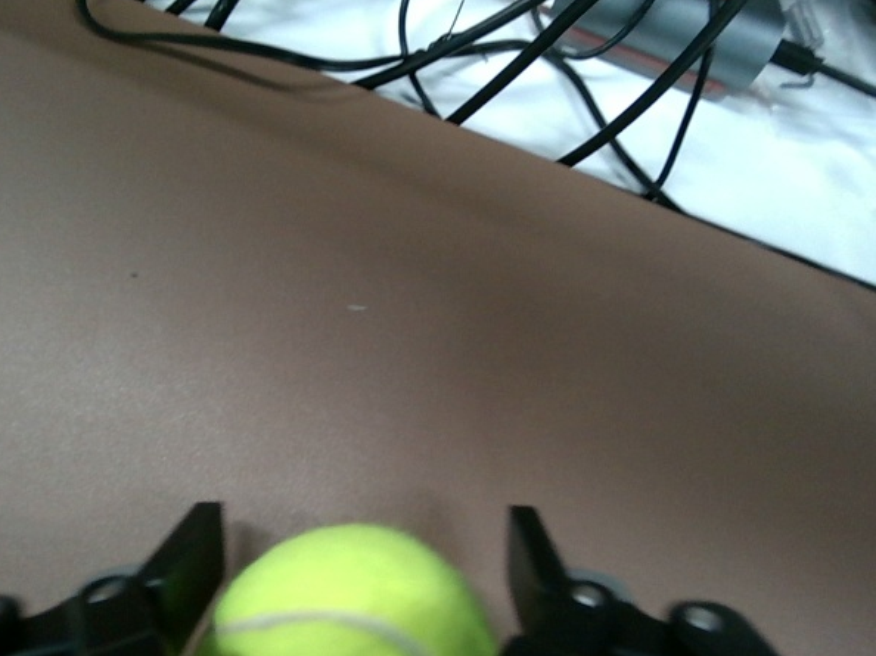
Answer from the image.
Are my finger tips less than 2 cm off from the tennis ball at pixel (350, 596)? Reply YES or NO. NO
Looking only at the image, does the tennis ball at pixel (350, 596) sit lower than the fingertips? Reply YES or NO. YES
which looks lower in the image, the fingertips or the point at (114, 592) the point at (114, 592)
